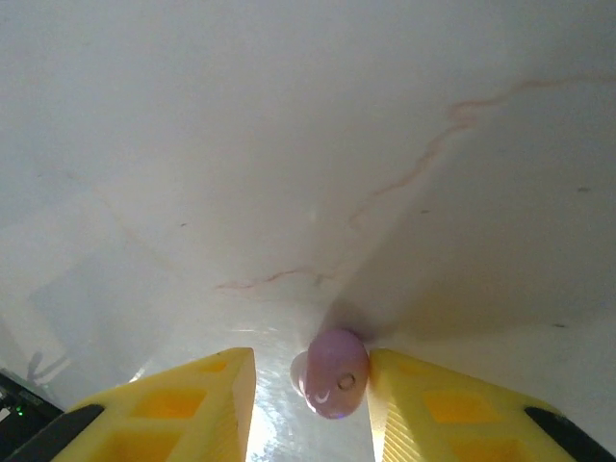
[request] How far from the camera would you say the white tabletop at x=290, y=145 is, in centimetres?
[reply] 7.3 cm
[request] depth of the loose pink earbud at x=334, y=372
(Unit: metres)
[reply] 0.086 m
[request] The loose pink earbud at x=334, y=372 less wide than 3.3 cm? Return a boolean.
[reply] true
